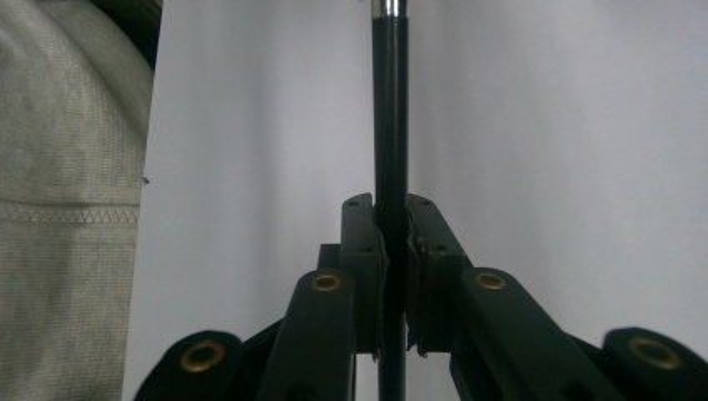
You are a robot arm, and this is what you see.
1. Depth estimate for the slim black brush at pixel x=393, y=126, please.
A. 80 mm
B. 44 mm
A
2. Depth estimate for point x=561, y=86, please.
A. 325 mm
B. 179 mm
B
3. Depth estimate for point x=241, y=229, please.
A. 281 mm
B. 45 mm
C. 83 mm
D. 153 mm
D
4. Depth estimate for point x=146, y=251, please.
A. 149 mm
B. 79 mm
A
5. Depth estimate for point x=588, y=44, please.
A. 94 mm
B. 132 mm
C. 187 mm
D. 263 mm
C
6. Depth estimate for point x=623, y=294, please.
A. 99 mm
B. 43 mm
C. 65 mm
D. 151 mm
D
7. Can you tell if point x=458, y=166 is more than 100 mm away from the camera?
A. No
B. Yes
B
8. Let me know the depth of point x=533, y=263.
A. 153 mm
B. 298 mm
A
